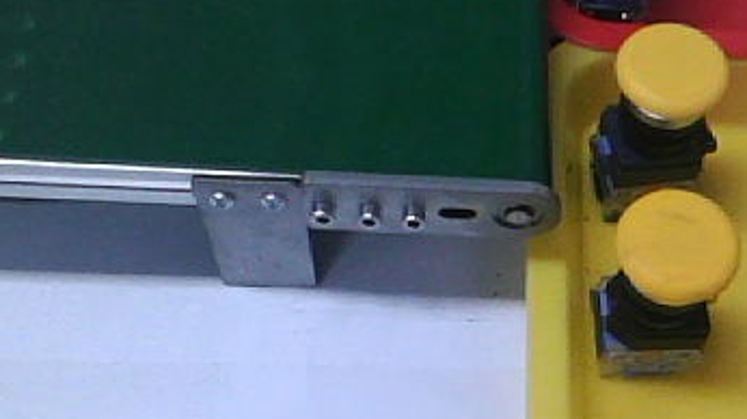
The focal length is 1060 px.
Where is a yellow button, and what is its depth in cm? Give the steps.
Pixel: (674, 240)
Endpoints: (618, 247), (739, 247)
Size in pixels = 739 − 618 = 121 px
Actual size ≈ 3.6 cm
Depth = focal length × actual size ÷ size in pixels = 1060 × 3.6 ÷ 121 = 31.5 cm
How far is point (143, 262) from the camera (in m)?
0.386
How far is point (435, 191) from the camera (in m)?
0.328
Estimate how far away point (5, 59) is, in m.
0.338
